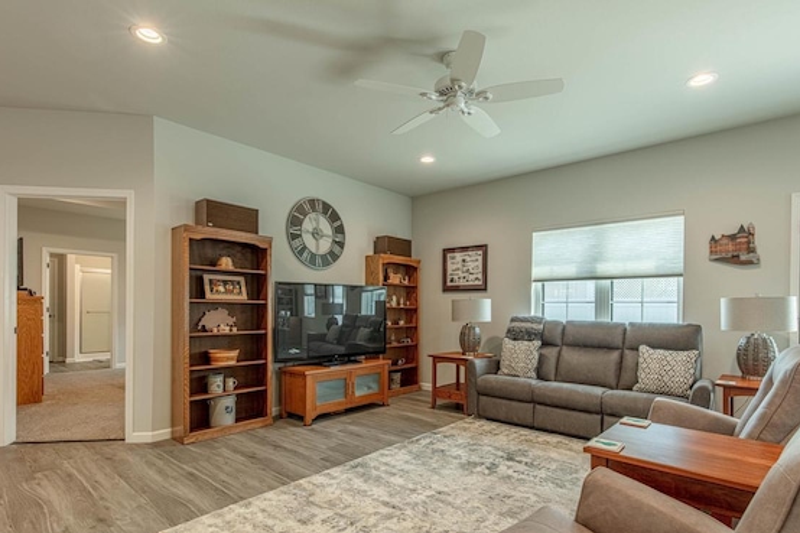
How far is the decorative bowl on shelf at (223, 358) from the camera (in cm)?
383.9
